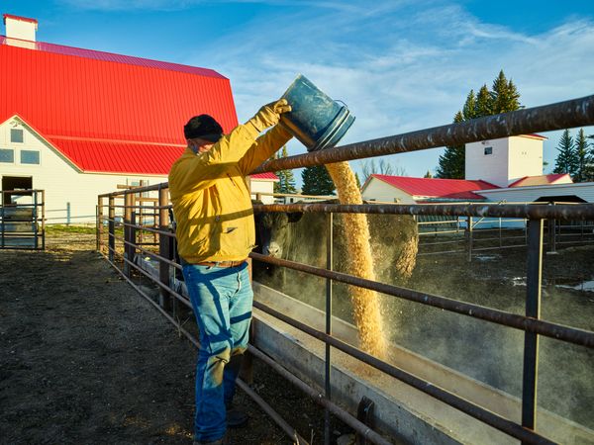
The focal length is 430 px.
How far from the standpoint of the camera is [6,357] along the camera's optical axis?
11.1 feet

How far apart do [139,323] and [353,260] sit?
2.66 meters

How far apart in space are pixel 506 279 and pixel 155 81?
918 inches

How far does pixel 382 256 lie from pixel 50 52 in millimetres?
24517

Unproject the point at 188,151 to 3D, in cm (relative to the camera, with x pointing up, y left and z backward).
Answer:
(36, 55, -215)

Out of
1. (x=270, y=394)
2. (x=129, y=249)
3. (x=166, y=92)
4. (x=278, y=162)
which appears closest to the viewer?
(x=278, y=162)

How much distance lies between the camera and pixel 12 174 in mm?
18062

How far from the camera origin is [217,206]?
207 centimetres

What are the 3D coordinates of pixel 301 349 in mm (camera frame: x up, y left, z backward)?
(-788, -28, -2643)

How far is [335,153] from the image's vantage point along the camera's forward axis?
168 cm

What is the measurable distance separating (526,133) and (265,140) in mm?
1403

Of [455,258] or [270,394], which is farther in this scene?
[455,258]

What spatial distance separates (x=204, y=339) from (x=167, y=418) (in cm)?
70

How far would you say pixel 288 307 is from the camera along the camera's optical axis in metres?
4.05

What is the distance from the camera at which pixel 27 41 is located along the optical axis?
86.6ft

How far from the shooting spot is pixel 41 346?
366 centimetres

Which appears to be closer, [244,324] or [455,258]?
[244,324]

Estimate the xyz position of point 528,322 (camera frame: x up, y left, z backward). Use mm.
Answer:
(-264, -608, -1122)

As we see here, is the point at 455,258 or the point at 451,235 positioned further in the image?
the point at 451,235

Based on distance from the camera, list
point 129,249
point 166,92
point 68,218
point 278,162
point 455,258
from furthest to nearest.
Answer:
point 166,92 → point 68,218 → point 455,258 → point 129,249 → point 278,162

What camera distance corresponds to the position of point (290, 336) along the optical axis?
2.79 metres

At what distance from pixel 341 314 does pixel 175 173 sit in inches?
117

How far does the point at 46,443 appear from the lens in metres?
2.24
